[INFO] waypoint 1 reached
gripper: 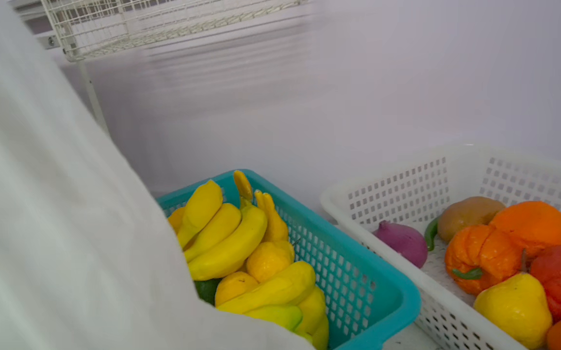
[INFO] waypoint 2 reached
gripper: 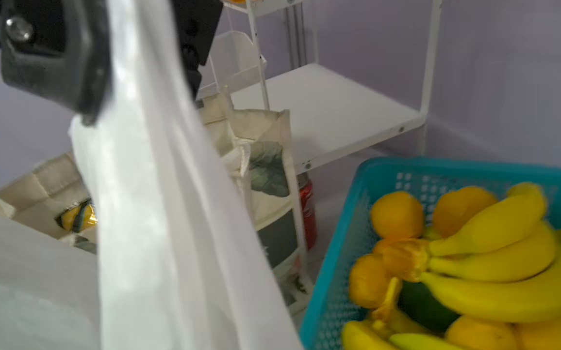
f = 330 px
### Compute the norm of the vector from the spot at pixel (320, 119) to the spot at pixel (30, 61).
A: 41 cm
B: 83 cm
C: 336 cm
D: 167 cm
A

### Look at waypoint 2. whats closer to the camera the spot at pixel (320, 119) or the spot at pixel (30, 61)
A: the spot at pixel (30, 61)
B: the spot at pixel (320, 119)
A

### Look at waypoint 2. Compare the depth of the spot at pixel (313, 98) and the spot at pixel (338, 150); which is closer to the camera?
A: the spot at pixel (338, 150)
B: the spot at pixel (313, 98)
A

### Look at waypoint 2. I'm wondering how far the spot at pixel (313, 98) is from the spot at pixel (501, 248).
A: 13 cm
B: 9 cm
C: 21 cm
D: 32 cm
D

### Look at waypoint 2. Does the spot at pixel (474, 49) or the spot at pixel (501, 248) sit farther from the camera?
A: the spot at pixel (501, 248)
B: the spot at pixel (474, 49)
B

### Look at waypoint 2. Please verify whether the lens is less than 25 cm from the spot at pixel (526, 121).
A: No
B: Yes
A

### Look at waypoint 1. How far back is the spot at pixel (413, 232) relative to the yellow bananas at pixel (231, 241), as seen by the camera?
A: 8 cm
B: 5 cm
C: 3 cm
A

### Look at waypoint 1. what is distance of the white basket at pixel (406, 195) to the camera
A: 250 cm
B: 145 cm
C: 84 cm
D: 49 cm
D

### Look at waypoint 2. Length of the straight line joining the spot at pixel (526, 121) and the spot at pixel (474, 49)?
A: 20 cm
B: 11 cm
B

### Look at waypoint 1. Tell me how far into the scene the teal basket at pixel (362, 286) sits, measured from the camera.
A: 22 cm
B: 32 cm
B

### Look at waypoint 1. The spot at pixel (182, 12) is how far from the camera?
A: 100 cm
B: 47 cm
B

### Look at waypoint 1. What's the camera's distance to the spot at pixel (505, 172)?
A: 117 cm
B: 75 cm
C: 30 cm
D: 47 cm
D

